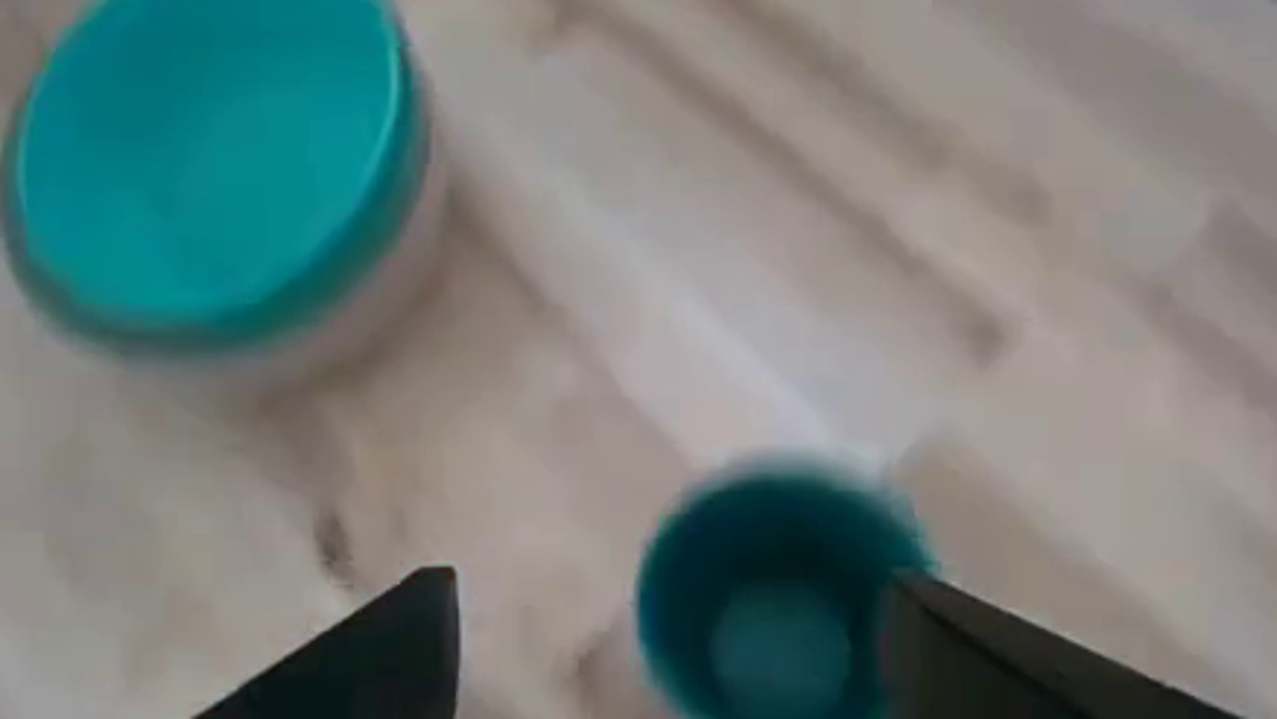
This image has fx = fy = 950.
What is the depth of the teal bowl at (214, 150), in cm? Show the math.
True size ≈ 14.3 cm
Edges: (7, 147), (425, 147)
Size in pixels = 425 − 7 = 418 px
Distance from the camera = focal length × true size / size in pixels = 950 × 14.3 / 418 = 32.5 cm
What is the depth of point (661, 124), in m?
0.401
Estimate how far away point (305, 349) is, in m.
0.342
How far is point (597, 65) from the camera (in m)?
0.412
